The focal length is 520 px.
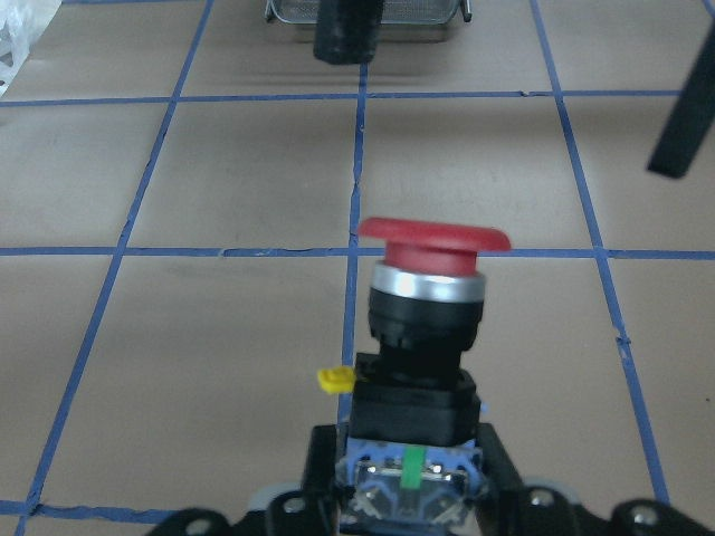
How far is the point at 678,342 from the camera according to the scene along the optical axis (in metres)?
0.444

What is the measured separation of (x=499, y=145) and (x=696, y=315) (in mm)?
261

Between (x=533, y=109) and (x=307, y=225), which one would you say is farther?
(x=533, y=109)

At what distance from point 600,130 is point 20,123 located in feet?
2.304

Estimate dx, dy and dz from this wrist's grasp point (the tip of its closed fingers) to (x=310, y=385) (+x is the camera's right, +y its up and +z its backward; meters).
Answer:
(-0.055, -0.041, -0.279)

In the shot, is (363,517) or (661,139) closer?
(363,517)

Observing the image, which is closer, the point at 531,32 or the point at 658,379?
the point at 658,379

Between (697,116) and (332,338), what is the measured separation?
1.216 feet

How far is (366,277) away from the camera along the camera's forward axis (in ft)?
1.629

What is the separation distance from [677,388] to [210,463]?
0.382 m

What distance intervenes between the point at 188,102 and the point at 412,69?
0.288m

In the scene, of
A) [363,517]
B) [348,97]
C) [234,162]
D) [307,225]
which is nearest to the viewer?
[363,517]

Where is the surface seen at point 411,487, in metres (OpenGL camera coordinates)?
(0.012, -0.052, -0.124)

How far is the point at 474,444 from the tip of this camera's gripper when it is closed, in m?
0.035

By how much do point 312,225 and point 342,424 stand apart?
16.15 inches

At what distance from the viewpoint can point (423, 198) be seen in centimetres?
54.7

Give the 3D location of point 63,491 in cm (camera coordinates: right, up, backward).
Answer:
(-23.2, -17.3, -40.2)

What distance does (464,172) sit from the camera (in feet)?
1.851

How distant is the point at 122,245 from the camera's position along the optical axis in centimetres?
53.3

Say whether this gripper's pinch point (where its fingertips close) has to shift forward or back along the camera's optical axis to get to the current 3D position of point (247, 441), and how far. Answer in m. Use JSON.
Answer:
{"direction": "forward", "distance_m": 0.256}

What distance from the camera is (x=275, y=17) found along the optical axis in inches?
29.38

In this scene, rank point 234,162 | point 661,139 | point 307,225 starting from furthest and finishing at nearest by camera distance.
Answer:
point 234,162, point 307,225, point 661,139

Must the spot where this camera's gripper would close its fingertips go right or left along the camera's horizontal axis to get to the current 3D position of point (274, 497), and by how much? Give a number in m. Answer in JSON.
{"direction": "left", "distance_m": 0.031}

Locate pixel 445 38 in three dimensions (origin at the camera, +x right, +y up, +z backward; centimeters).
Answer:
(11.4, 31.3, -69.9)

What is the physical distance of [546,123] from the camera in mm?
600

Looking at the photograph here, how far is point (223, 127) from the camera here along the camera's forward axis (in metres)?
0.623

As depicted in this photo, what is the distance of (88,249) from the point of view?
1.743 ft
